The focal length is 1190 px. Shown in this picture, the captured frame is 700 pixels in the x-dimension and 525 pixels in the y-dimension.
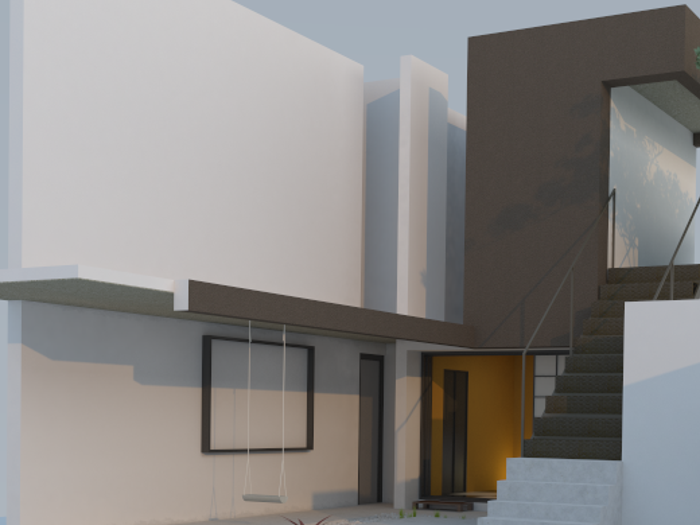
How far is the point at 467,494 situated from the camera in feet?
52.3

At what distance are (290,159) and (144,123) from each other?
246cm

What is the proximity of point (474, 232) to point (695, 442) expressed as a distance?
187 inches

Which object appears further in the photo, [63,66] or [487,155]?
[487,155]

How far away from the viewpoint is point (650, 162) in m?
15.2

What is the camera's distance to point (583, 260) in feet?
45.0

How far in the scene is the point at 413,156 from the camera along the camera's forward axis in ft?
51.4

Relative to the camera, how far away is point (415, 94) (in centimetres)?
1577

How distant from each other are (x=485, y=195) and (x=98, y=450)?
5.56 metres

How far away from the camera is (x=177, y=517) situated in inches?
500

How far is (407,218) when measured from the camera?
15481mm

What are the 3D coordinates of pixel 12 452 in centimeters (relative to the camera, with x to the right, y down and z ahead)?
(-308, 175, 1114)

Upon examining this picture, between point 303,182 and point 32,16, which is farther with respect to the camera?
point 303,182

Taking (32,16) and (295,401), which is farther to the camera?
(295,401)

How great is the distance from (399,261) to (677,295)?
3881mm

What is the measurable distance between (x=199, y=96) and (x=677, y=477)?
660 cm

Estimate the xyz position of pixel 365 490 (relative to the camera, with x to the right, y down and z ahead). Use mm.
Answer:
(188, 3050, 15849)

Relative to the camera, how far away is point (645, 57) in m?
13.6

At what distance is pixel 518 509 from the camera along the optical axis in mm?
10870

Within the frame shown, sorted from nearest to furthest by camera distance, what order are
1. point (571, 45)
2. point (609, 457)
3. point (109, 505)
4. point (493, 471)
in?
point (609, 457), point (109, 505), point (571, 45), point (493, 471)

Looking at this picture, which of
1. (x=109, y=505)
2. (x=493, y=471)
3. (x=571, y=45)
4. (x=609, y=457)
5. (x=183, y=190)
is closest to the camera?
(x=609, y=457)

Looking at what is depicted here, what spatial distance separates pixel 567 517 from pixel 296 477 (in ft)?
15.5

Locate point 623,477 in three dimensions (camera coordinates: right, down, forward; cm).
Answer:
(258, 200, 1091)
